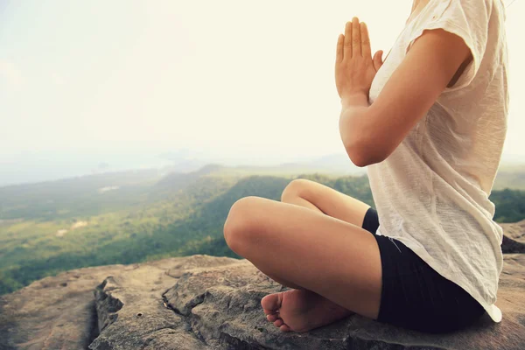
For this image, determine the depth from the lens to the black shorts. 79.4 centimetres
